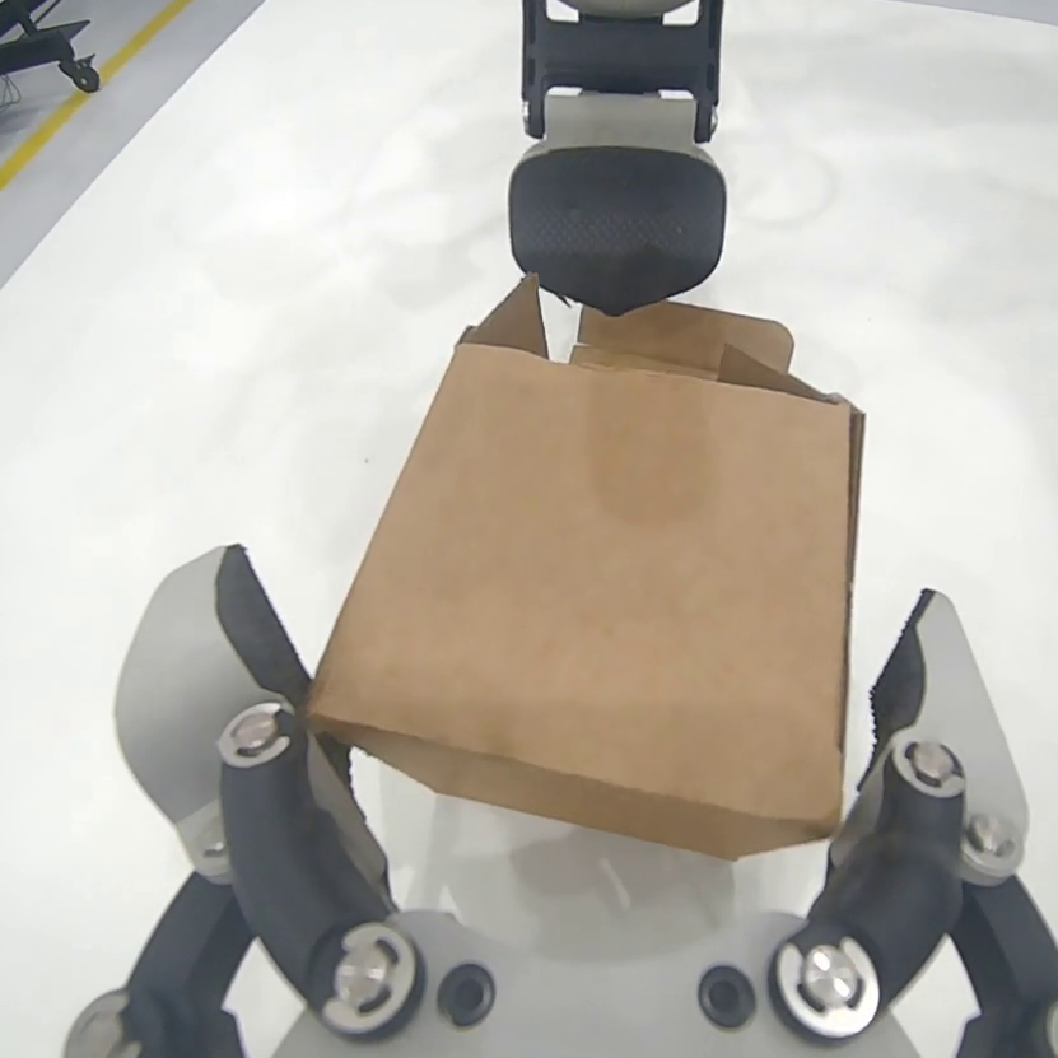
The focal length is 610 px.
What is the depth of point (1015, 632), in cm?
18.2
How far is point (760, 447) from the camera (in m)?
0.106
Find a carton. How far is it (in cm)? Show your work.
Pixel: (629, 497)
Edges: (386, 506), (849, 613)
Span in the image = sqrt((849 - 386)**2 + (613 - 506)**2) = 475 px
Physical span ~ 7.5 cm
Distance from the camera = focal length * physical span / span in the image = 610 * 7.5 / 475 = 9.6 cm
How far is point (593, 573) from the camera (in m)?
0.090
